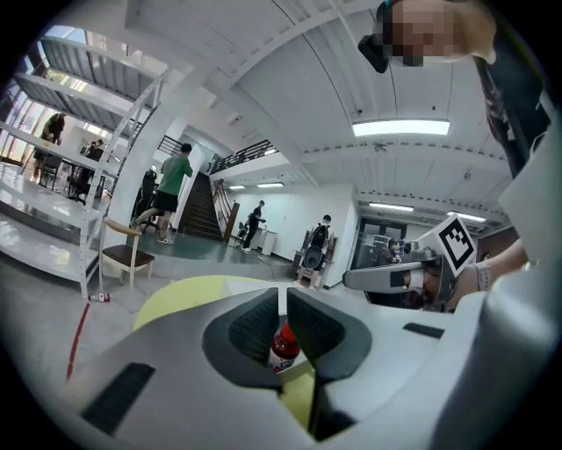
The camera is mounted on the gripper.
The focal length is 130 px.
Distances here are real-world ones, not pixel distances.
Pixel 280,159 lies at a distance from pixel 186,236 of about 2.89 meters.
The distance from the camera to pixel 280,159 is 3.11 meters.
The real-world distance between pixel 389,184 and pixel 347,175 is approximately 1.09 meters.
From the lens, pixel 291,159 is about 2.73 meters away.
Taking depth into account, pixel 291,159 and pixel 241,135 are 6.08 meters apart.
Pixel 241,135 has a depth from the camera of 6.78 meters.
Pixel 347,175 has a depth from the camera of 3.01 meters.
Pixel 389,184 lies at roughly 2.66 meters from the camera.
